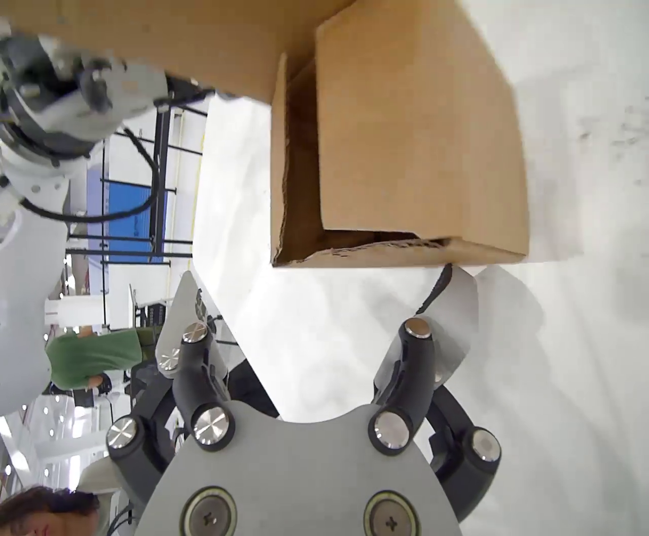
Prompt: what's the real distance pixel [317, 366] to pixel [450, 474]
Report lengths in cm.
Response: 16.0

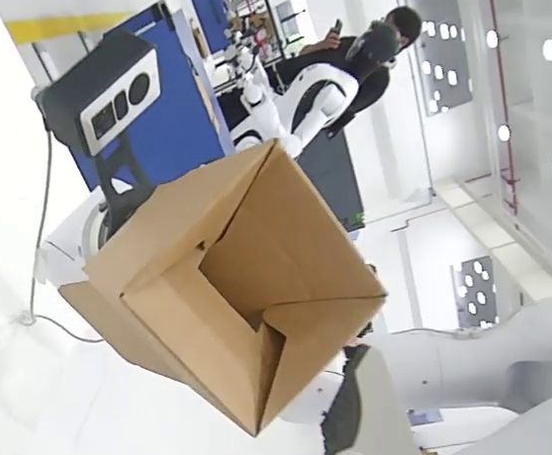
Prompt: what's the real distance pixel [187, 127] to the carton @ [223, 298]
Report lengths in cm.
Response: 111.8

